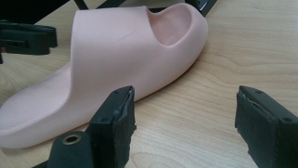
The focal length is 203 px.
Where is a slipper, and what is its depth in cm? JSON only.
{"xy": [111, 57], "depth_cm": 17.7}
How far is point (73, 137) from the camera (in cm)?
7.0
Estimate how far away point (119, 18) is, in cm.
18.7
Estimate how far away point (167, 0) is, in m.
0.369
